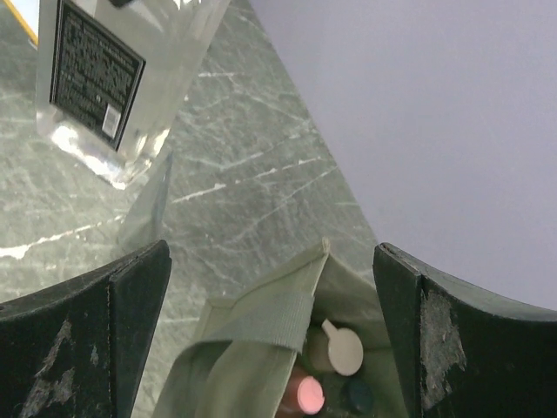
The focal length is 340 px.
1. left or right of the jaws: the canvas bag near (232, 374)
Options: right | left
left
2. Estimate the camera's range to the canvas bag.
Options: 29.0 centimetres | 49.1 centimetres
29.0 centimetres
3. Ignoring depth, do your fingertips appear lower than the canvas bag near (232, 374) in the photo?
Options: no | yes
no
